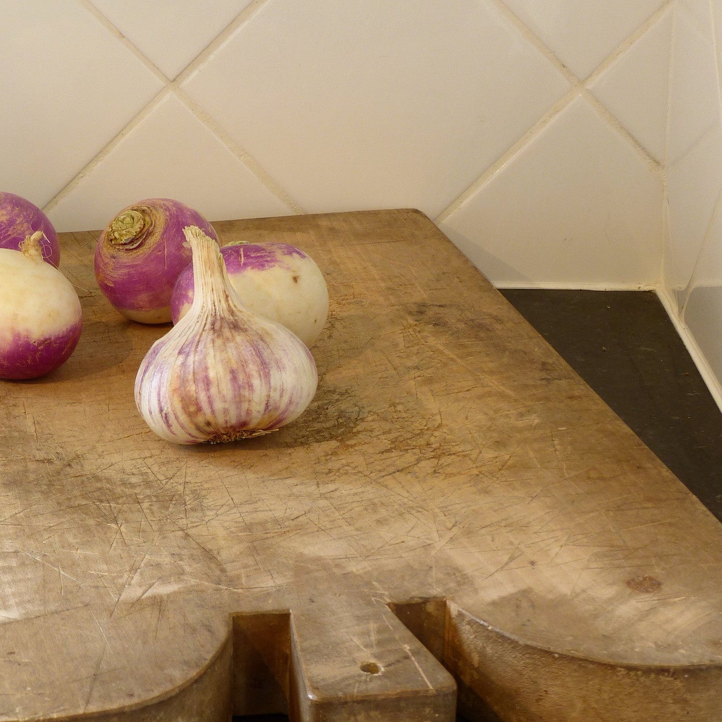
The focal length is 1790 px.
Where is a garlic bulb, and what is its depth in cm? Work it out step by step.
Pixel: (222, 364)
Endpoints: (199, 229), (232, 440)
Span in pixels = sqrt((232 - 199)^2 + (440 - 229)^2) = 214 px
Actual span: about 7.0 cm
Distance = focal length * actual span / span in pixels = 1790 * 7.0 / 214 = 58.6 cm
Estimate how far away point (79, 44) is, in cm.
78.7
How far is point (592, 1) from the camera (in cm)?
80.0
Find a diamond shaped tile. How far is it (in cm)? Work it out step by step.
Pixel: (376, 76)
Endpoints: (187, 83), (554, 69)
Span in pixels = sqrt((554 - 187)^2 + (83 - 69)^2) = 367 px
Actual span: about 16.6 cm
Distance = focal length * actual span / span in pixels = 1790 * 16.6 / 367 = 81.0 cm
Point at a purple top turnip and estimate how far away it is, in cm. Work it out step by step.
Pixel: (269, 285)
Endpoints: (183, 270), (328, 296)
Span in pixels = sqrt((328 - 183)^2 + (296 - 270)^2) = 147 px
Actual span: about 5.2 cm
Distance = focal length * actual span / span in pixels = 1790 * 5.2 / 147 = 63.3 cm
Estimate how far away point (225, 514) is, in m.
0.559
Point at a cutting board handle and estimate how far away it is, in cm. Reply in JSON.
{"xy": [351, 700], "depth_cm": 48.1}
